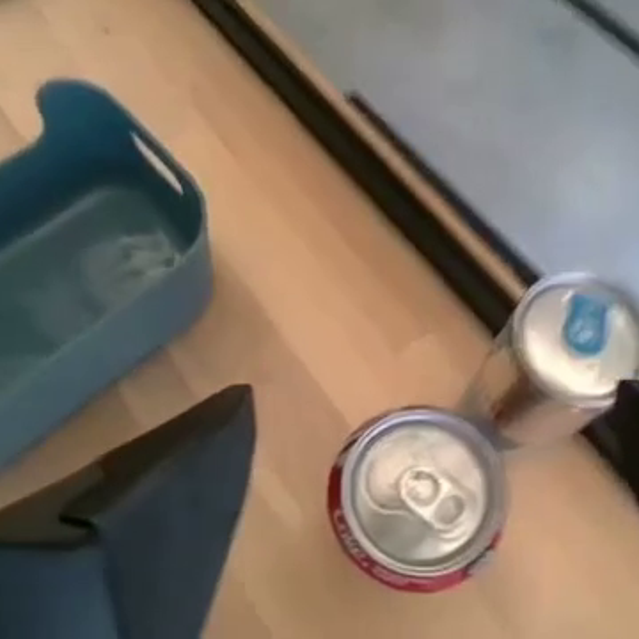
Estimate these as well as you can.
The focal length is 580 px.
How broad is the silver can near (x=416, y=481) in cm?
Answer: 5.9
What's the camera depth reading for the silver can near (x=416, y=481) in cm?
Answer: 19.4
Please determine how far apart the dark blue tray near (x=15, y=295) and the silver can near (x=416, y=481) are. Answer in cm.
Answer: 28.7
